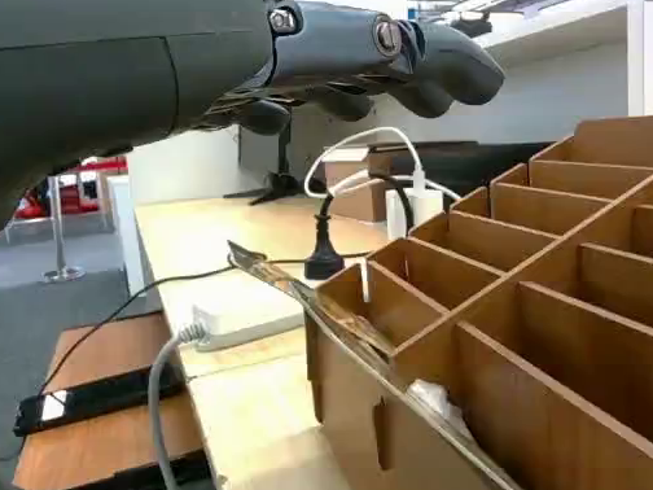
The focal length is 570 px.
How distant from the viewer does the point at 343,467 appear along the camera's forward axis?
0.772ft

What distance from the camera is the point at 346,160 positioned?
85.7cm

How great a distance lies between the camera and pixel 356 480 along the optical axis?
8.49 inches

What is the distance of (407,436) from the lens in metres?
0.158

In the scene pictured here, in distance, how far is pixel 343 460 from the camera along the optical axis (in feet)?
0.768

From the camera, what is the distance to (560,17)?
50.6cm
